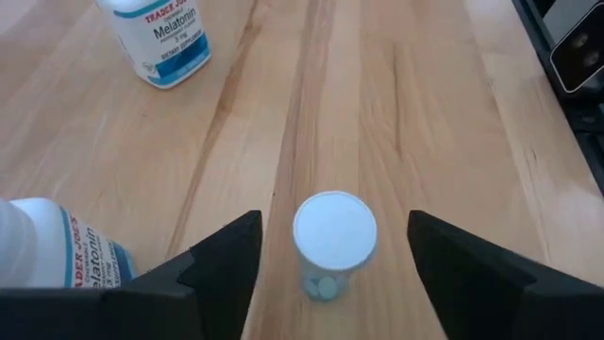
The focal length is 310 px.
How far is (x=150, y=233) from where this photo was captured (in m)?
0.155

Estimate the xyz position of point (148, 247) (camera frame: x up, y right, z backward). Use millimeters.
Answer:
(-37, -77, -151)

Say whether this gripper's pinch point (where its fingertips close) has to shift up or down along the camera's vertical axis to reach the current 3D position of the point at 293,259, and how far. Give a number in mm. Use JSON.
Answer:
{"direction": "down", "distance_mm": 23}

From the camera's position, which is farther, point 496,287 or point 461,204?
point 461,204

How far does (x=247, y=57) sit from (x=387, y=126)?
11.6cm

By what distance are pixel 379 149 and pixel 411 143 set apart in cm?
2.1

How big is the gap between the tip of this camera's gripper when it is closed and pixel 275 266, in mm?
52

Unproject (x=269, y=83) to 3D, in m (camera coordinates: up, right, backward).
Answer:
(0.063, -0.025, -0.214)

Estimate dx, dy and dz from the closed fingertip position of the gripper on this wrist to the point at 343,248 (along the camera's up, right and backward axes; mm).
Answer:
(-3, 1, 20)

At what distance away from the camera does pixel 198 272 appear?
0.064 meters

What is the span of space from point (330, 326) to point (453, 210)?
0.294 ft

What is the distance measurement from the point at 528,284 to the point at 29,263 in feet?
0.388

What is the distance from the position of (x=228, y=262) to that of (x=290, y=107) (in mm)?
144

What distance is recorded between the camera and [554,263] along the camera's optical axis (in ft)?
0.494

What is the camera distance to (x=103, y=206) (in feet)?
0.533

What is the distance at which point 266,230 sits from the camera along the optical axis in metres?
0.157

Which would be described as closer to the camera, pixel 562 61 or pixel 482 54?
pixel 562 61

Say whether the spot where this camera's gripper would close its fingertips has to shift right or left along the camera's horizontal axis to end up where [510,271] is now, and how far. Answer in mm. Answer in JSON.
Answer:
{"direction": "right", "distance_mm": 32}

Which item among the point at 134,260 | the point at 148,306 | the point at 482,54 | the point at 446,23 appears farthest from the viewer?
the point at 446,23

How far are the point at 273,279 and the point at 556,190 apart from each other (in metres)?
0.166

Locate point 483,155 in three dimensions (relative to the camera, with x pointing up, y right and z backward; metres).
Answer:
(0.011, 0.109, -0.185)

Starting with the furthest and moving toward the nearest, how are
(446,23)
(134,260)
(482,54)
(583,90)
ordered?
(446,23), (482,54), (583,90), (134,260)

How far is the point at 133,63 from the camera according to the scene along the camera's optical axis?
0.648 feet

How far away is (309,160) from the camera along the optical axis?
0.592 feet

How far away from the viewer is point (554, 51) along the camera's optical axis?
0.209m

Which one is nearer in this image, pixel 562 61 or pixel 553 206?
pixel 553 206

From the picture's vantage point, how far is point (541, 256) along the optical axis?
152 mm
